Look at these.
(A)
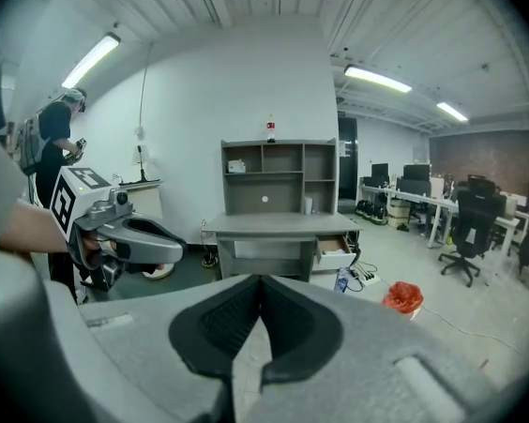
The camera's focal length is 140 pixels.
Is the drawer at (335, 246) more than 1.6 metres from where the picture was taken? no
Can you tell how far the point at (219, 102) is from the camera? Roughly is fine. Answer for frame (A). In camera coordinates, the point at (219, 102) has a depth of 1.02 metres.
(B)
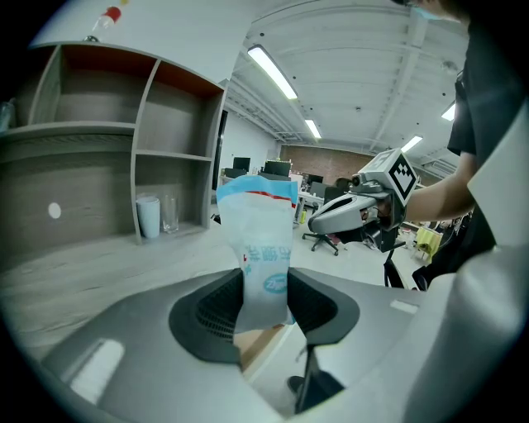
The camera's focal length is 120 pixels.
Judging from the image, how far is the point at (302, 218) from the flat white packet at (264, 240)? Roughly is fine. A straight line from the point at (302, 218) to the flat white packet at (264, 240) would be 2.99 metres long.
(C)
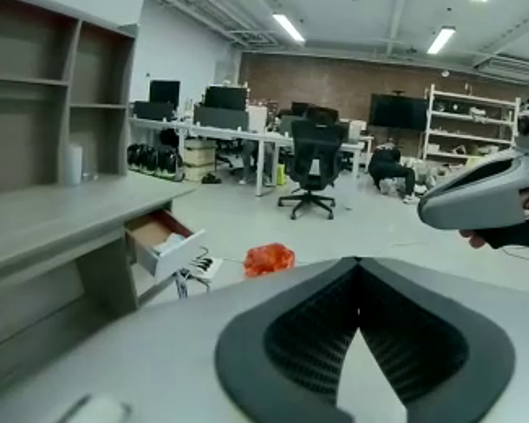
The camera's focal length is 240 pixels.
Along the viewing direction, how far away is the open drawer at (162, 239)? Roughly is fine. Relative to the camera, the open drawer at (162, 239) sits at a depth of 0.91 metres.
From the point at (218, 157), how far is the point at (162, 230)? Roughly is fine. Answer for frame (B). The distance separating the point at (218, 157) and the point at (162, 230) is roughly 3.51 metres.
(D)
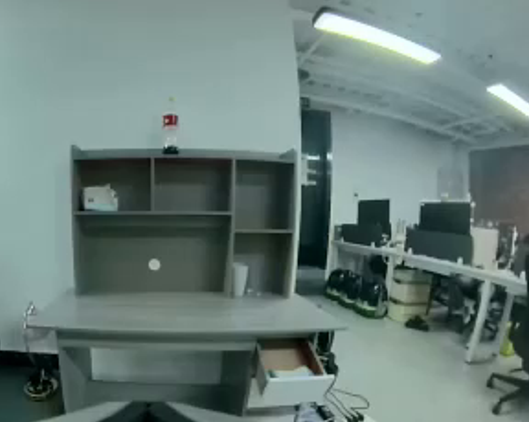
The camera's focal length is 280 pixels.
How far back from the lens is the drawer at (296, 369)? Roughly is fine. The depth at the drawer at (296, 369) is 0.83 metres.
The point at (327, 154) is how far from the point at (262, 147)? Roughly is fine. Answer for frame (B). The estimated distance from the point at (327, 154) to the point at (262, 147) is 2.47 metres.
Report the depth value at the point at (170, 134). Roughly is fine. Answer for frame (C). The z-distance from the camera to the point at (170, 134) is 4.20 metres.
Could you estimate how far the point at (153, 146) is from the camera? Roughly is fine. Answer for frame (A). Relative to the camera, the point at (153, 146) sits at a depth of 1.13 metres.
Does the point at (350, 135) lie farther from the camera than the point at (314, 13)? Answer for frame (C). no
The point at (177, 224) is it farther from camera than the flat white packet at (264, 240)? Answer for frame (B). yes
